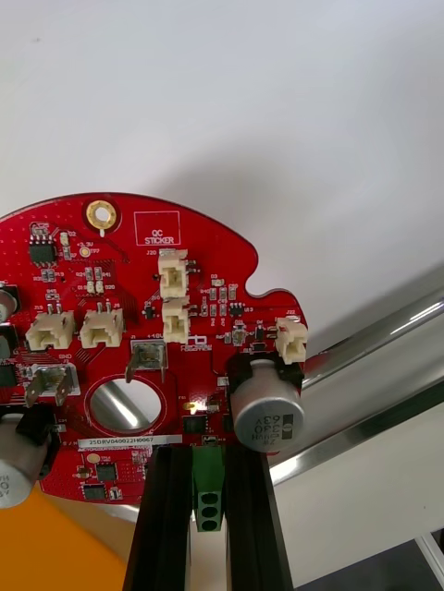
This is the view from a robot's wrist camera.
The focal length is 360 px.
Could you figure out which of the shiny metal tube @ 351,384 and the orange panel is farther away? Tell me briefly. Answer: I'd go with the orange panel.
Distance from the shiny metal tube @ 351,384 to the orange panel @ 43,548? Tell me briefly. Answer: About 162 mm.
